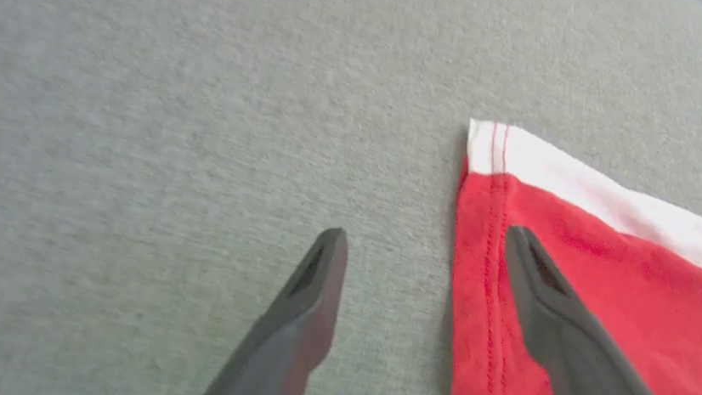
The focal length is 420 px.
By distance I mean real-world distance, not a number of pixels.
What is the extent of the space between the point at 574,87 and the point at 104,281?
221 millimetres

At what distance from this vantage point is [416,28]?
0.190 meters

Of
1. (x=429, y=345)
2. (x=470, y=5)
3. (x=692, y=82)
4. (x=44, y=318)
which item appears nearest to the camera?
(x=44, y=318)

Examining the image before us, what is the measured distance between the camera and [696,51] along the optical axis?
0.267 metres

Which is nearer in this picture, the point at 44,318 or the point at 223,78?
the point at 44,318

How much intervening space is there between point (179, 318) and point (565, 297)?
110 mm

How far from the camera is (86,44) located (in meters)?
0.151

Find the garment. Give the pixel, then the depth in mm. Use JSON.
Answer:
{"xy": [685, 302], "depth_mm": 171}

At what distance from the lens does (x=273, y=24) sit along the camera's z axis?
6.72 inches

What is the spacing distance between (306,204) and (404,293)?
0.157 ft

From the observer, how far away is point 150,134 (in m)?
0.146

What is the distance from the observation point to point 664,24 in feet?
0.873

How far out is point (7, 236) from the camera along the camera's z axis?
12.9 cm

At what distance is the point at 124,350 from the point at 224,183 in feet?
0.189

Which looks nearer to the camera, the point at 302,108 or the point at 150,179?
the point at 150,179

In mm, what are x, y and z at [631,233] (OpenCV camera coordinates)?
(131, 16, 177)

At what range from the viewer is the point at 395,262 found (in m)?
0.152

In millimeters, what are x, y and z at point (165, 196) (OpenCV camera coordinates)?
(-59, 0, 141)
